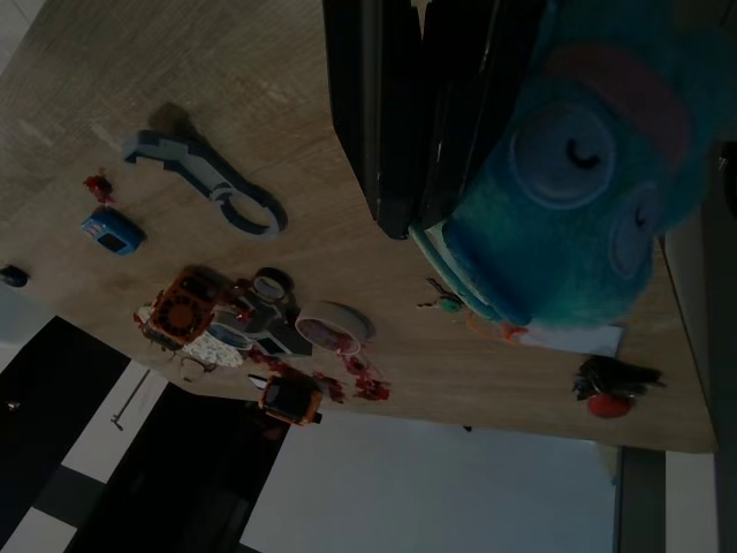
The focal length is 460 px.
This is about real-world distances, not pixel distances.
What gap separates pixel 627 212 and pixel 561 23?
48mm

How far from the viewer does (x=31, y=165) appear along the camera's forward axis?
1.588 feet

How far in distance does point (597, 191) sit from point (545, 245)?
0.052ft

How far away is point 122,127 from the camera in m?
0.378

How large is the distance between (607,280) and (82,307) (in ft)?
3.196

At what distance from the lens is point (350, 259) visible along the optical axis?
44.0 cm

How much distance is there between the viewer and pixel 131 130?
1.244 ft

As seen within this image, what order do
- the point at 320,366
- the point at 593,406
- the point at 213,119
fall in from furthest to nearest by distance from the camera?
the point at 320,366
the point at 593,406
the point at 213,119

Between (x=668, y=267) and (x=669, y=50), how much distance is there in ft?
0.815

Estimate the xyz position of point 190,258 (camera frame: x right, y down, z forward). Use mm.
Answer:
(-218, -32, 549)

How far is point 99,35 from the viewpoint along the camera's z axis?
0.303 meters

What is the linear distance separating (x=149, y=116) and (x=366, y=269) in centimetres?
22.4

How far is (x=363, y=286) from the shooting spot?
475 mm

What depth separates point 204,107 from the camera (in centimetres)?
32.9

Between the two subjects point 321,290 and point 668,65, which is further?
point 321,290

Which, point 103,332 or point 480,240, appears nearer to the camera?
point 480,240

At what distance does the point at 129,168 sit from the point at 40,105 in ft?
0.268

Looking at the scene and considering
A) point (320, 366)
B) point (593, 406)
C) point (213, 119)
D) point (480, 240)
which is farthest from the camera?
point (320, 366)

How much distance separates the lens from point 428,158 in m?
0.079

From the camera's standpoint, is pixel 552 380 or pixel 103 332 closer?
pixel 552 380

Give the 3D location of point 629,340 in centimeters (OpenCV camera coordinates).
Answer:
(23.0, 4.9, 41.1)

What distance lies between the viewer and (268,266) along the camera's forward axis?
50.4cm

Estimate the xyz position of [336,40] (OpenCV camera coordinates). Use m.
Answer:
(-0.005, -0.035, 0.065)
